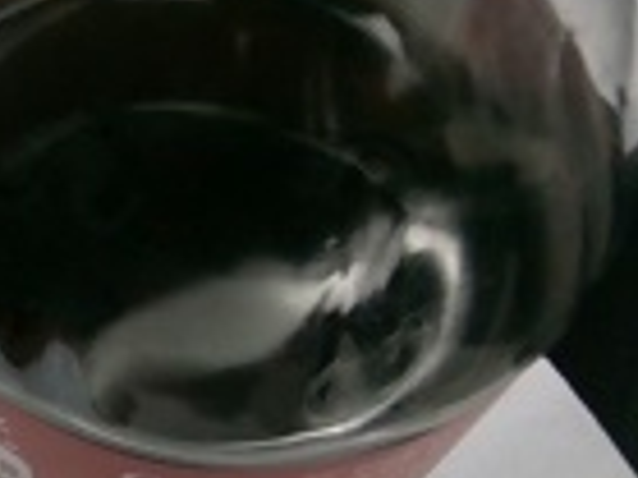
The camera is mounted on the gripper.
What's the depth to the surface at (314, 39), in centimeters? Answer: The camera is 6.6 centimeters from the surface at (314, 39).
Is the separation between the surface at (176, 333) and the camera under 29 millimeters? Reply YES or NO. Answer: NO
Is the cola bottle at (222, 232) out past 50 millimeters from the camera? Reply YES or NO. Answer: YES
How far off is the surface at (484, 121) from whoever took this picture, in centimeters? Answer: Somewhere near 7.1 centimeters.
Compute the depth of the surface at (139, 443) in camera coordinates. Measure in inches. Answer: 2.8 inches.
